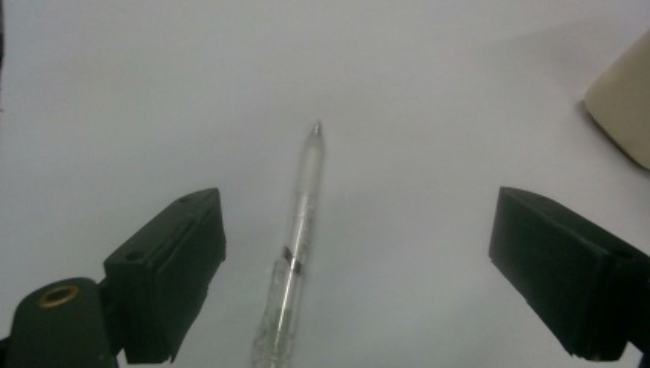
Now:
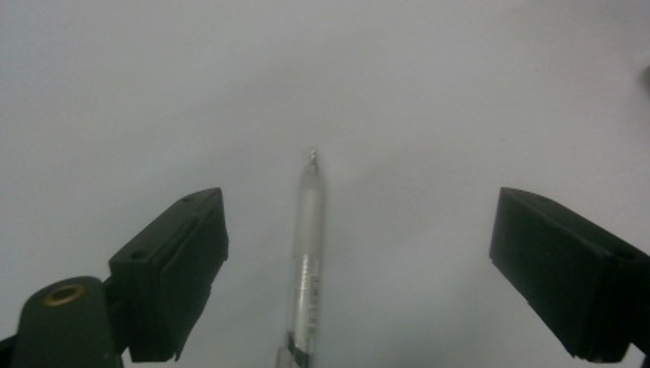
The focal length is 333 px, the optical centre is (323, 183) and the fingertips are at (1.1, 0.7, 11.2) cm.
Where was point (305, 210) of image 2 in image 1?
[305, 169]
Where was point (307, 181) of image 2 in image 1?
[309, 143]
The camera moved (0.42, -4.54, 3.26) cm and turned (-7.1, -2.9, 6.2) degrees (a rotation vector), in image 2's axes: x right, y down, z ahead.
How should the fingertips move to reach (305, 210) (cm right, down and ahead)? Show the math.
In image 1: (305, 169)
Lens distortion: small
Without the rotation = (305, 169) rotated by (7.1, 2.9, -6.2) degrees = (318, 129)
Parallax in y = 129 - 210 = -81 px
Pixels from centre = 129 - 183 = -54 px
Depth = (focal length * move down - pixels from centre * move ahead) / parallax = (333 * (-4.54) - (-54) * 3.26) / (-81) = (-1511.82 - (-176.04)) / (-81) = -1335.78 / (-81) = 16.5 cm
Right of the camera = (x - centre x) * depth / focal length = (305 - 323) * 16.5 / 333 = -0.9 cm
Down from the camera = (y - centre y) * depth / focal length = (210 - 183) * 16.5 / 333 = 1.3 cm
From the fingertips = (right, down, depth) - fingertips = (-0.9, 1.3, 16.5) - (1.1, 0.7, 11.2) = (-2.0, 0.6, 5.3) cm
Between the fingers? no
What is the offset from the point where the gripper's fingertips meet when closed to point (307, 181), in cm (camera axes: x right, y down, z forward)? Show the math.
In image 1: (309, 143)
Lens distortion: small
Without the rotation = (309, 143) rotated by (7.1, 2.9, -6.2) degrees = (319, 101)
Parallax in y = 101 - 181 = -80 px
Pixels from centre = 101 - 183 = -82 px
Depth = (focal length * move down - pixels from centre * move ahead) / parallax = (333 * (-4.54) - (-82) * 3.26) / (-80) = (-1511.82 - (-267.32)) / (-80) = -1244.5 / (-80) = 15.6 cm
Right of the camera = (x - centre x) * depth / focal length = (307 - 323) * 15.6 / 333 = -0.7 cm
Down from the camera = (y - centre y) * depth / focal length = (181 - 183) * 15.6 / 333 = -0.1 cm
From the fingertips = (right, down, depth) - fingertips = (-0.7, -0.1, 15.6) - (1.1, 0.7, 11.2) = (-1.8, -0.8, 4.4) cm
Between the fingers? no
